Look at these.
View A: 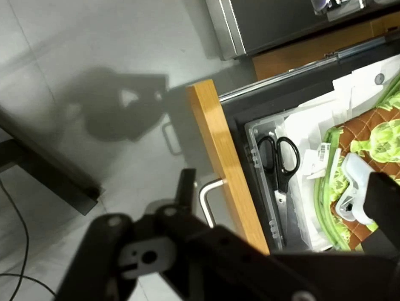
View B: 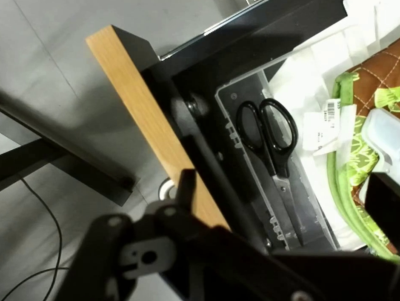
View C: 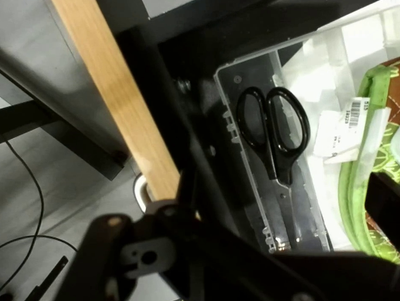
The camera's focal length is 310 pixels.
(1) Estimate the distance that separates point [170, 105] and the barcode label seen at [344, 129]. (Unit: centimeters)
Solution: A straight line from point [170, 105] to the barcode label seen at [344, 129] would be 11.3 cm long.
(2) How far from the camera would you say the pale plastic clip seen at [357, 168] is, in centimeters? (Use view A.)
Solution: The depth of the pale plastic clip seen at [357, 168] is 35.6 cm.
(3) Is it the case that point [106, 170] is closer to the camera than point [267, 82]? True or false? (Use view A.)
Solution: false
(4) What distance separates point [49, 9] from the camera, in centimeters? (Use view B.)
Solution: The estimated depth of point [49, 9] from the camera is 100.7 cm.
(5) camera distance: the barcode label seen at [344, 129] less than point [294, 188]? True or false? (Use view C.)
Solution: true
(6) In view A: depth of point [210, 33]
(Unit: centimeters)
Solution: The distance between the camera and point [210, 33] comes out to 111.8 cm.
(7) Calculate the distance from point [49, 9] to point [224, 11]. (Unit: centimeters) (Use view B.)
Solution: The real-world distance between point [49, 9] and point [224, 11] is approximately 53.9 cm.
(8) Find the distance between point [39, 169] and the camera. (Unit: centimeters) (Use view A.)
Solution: Along the camera's viewing axis, point [39, 169] is 105.0 cm out.
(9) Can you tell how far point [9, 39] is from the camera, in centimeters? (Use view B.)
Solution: Point [9, 39] is at a depth of 103.8 cm.
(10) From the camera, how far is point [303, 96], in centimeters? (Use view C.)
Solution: Relative to the camera, point [303, 96] sits at a depth of 23.5 cm.
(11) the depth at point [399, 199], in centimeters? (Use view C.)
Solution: From where the picture was taken, point [399, 199] is about 12.5 cm away.
